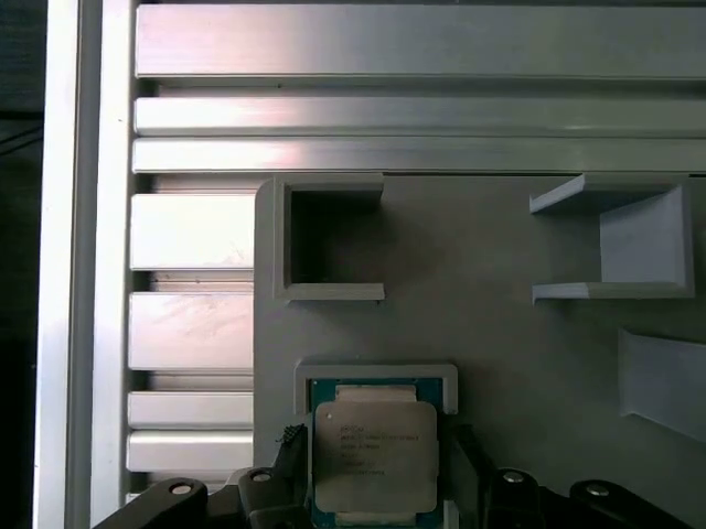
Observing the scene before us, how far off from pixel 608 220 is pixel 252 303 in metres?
0.141

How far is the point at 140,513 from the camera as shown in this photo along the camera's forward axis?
0.092 metres

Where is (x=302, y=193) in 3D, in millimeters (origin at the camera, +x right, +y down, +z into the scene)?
(-15, -24, 137)

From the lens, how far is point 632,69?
0.590 feet

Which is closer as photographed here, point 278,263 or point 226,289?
point 278,263

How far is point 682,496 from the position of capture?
166 mm

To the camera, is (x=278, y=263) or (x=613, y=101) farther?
(x=613, y=101)

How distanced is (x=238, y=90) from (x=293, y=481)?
0.150 meters

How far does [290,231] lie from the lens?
13.3 cm

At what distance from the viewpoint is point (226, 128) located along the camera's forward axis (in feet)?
0.587

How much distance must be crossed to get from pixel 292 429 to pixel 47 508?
0.366ft

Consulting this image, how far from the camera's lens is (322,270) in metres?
0.169

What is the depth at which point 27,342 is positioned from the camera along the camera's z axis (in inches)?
39.07

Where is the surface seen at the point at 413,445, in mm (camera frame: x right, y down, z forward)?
(21, 61, 150)

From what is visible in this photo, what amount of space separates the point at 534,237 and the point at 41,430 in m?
0.209

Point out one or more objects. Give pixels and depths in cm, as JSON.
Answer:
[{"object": "cpu", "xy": [375, 450], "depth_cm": 15.0}, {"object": "grey fixture plate", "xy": [519, 364], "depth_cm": 16.8}]

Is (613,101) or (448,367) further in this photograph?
(613,101)

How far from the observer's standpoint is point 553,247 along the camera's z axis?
17.0 centimetres
